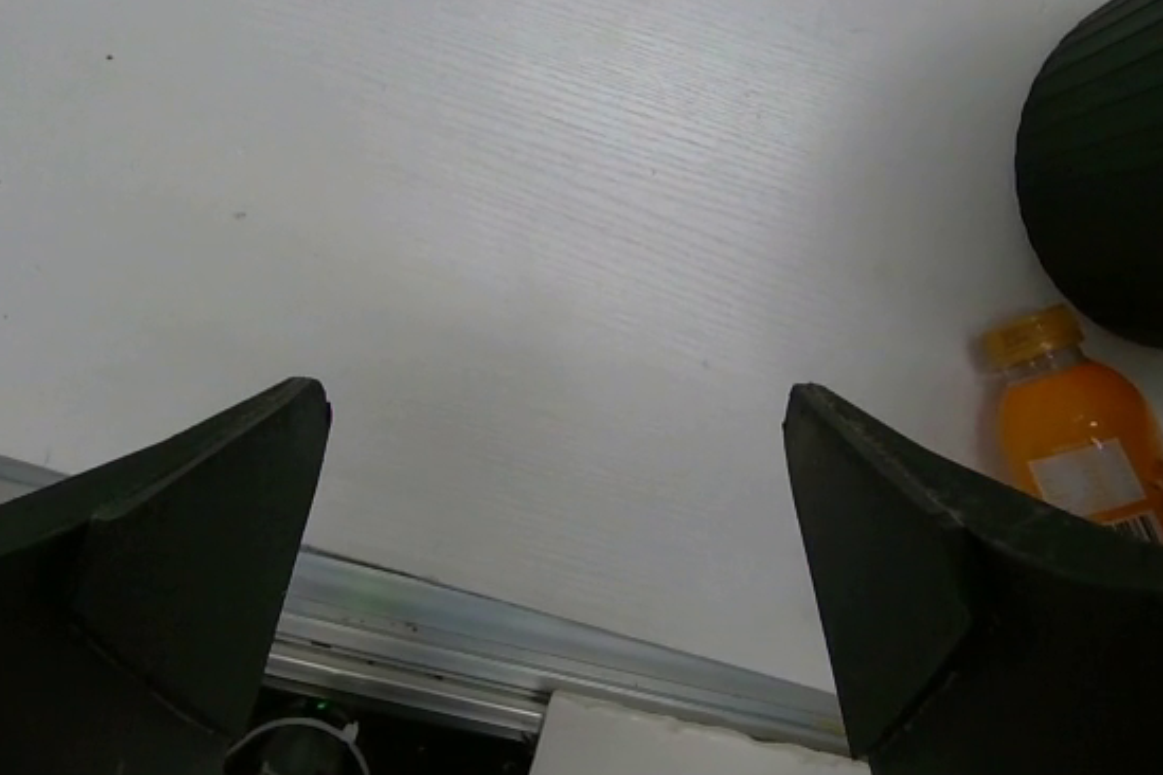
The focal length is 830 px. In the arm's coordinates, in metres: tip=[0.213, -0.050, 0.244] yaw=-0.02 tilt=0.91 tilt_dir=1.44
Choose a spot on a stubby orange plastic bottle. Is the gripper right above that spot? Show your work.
Stubby orange plastic bottle: pixel (1085, 447)
Spot straight below the gripper: (504, 353)
Offset right in the image ≈ 0.246 m
Offset up in the image ≈ -0.040 m
Image right, in the arm's axes = (cos(yaw), sin(yaw)) = (cos(-0.02), sin(-0.02)) = (1.000, -0.020)
Image up, in the arm's axes = (-sin(yaw), cos(yaw)) = (0.020, 1.000)
Move = offset right × image right + offset up × image up = 0.246 × (1.000, -0.020) + (-0.040) × (0.020, 1.000) = (0.245, -0.045) m
Target = tip + move = (0.213, -0.050) + (0.245, -0.045) = (0.458, -0.095) m
Length of the move = √(0.245² + (-0.045)²) = 0.249 m
Lined up (within 0.02 m)? 0.249 ≥ 0.02, so no
